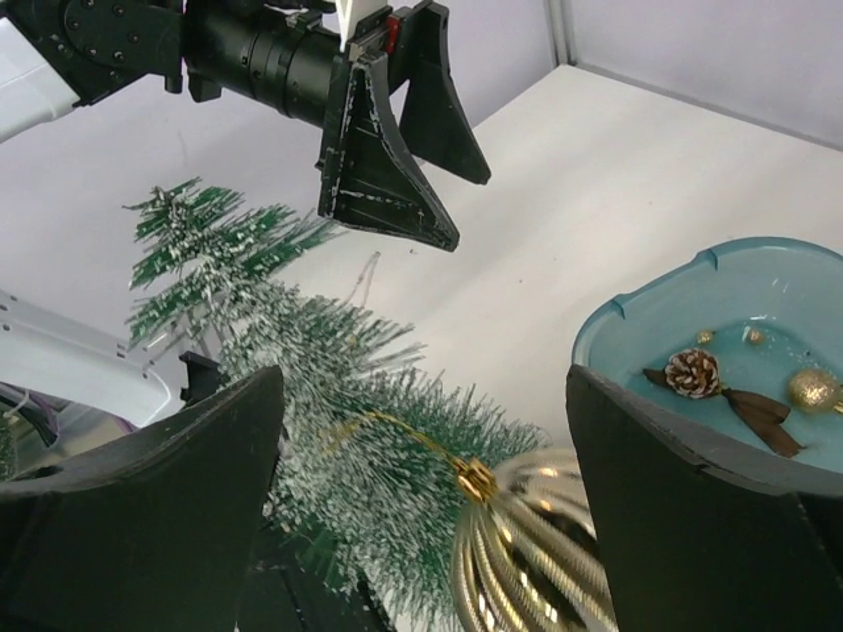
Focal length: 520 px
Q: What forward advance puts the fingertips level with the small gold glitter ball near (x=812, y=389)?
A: 14.2 centimeters
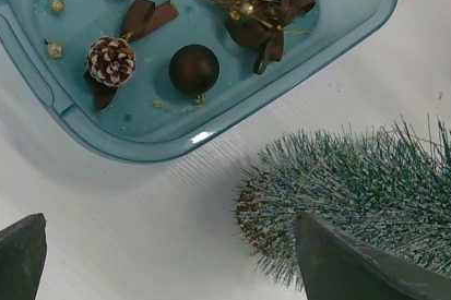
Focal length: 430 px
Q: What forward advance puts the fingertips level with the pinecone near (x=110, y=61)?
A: 23.2 centimeters
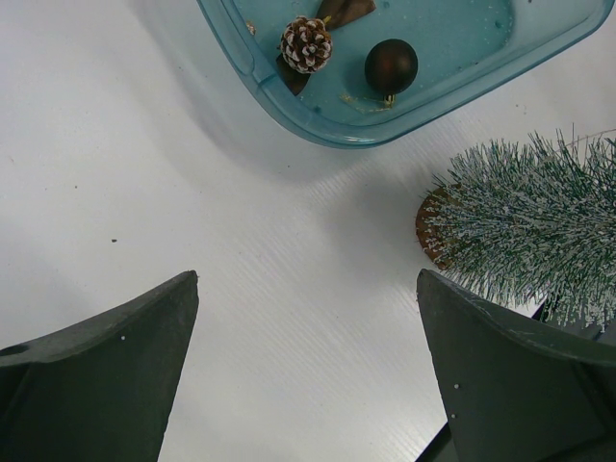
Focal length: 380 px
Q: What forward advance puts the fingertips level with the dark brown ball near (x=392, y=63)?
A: 23.8 centimeters
